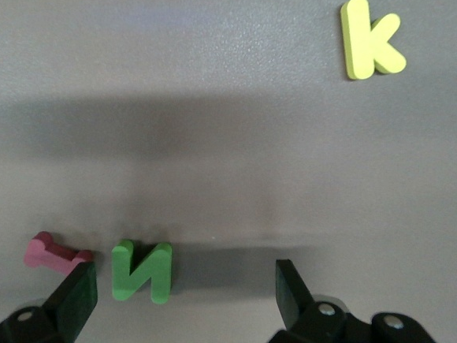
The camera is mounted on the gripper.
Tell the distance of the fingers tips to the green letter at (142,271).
Approximately 2.4 centimetres
